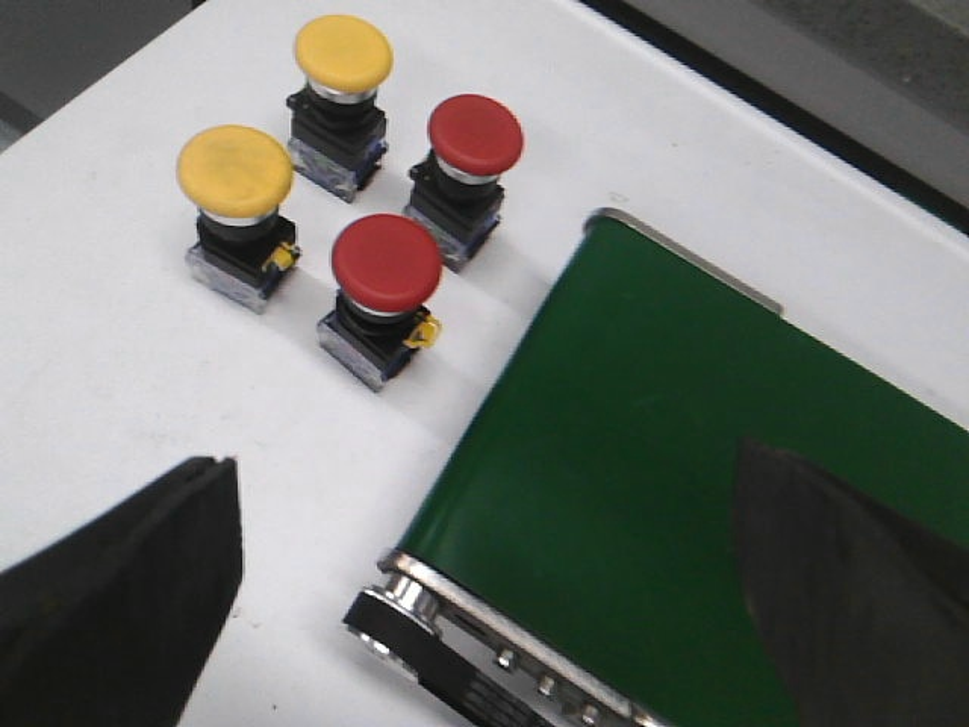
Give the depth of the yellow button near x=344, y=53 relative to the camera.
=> 0.289 m
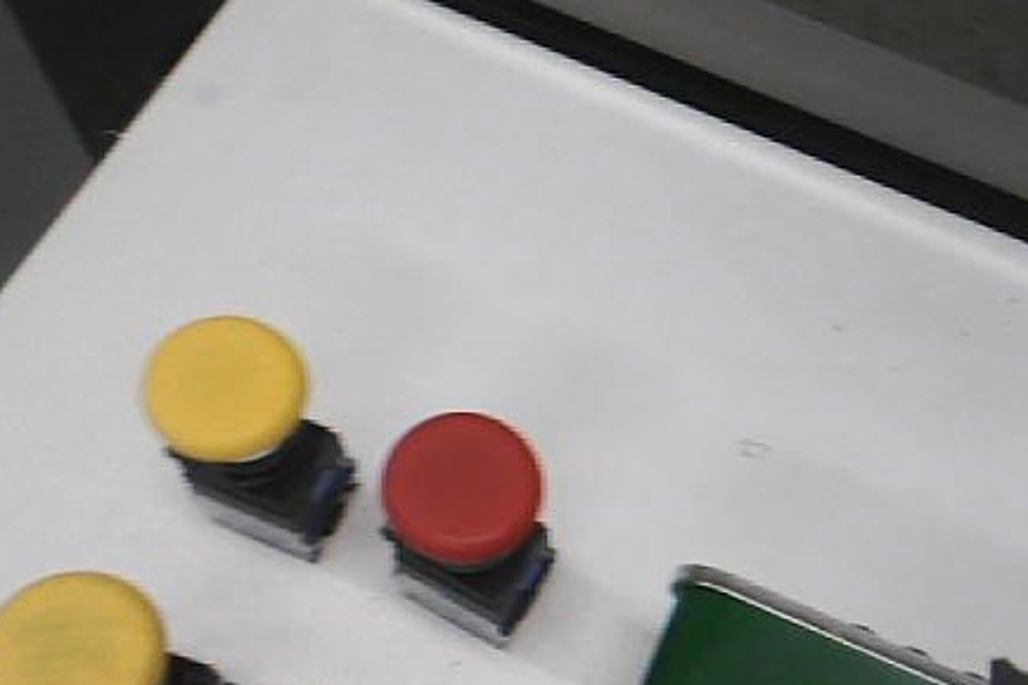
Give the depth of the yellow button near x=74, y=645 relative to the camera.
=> 0.248 m
